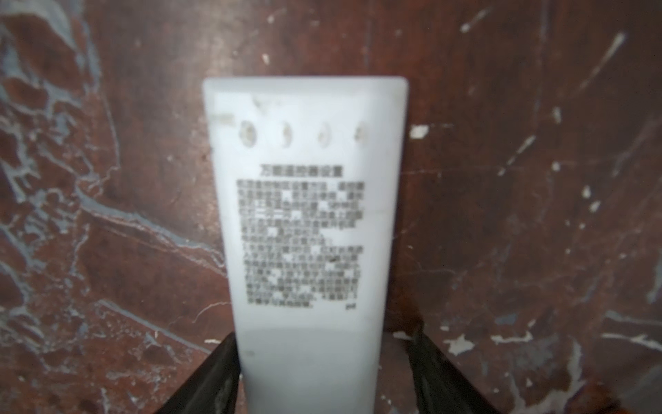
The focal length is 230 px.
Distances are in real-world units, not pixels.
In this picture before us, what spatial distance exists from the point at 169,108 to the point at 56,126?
3.7 centimetres

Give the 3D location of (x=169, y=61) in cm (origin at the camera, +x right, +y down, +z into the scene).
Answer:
(-4.4, -3.9, 6.6)

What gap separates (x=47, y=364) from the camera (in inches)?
4.09

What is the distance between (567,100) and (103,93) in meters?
0.136

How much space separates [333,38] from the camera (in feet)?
0.210

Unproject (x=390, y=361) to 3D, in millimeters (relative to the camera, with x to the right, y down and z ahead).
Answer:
(29, 61, 99)

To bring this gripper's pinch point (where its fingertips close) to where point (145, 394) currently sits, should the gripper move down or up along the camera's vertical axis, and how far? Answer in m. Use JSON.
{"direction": "down", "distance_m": 0.030}

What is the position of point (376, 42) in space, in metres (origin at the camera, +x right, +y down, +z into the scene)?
(0.015, -0.043, 0.064)

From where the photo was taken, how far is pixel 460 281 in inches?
3.40

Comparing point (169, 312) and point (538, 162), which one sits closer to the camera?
point (538, 162)

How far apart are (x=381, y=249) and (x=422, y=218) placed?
26 millimetres

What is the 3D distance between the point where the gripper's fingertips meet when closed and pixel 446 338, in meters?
0.052

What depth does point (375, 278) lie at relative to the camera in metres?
0.064

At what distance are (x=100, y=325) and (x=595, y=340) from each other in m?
0.202

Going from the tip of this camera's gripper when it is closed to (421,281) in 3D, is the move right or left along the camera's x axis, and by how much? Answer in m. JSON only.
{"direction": "right", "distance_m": 0.038}

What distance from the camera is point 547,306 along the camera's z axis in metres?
0.089

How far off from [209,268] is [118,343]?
0.057 metres

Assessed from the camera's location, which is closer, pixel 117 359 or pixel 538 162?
pixel 538 162

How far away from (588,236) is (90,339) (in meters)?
0.196

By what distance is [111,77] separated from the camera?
68 millimetres

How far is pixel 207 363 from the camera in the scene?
7.4 centimetres

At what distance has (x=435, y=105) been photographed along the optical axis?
0.068 meters

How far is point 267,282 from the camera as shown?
65mm

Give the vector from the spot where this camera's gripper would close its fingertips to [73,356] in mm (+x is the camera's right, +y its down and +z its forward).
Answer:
(-108, 10, 8)
